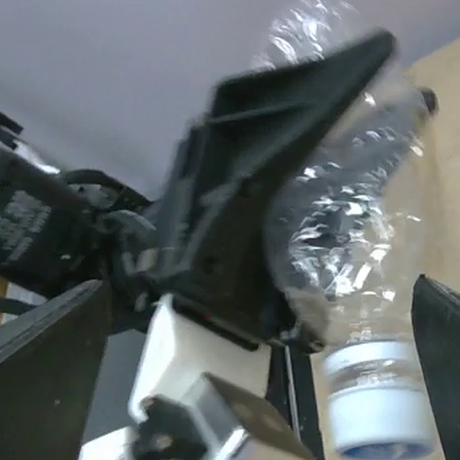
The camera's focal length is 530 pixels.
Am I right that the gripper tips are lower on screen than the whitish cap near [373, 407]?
no

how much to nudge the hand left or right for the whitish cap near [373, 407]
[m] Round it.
right: 0.03 meters

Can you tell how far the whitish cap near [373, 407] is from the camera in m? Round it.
0.14 meters

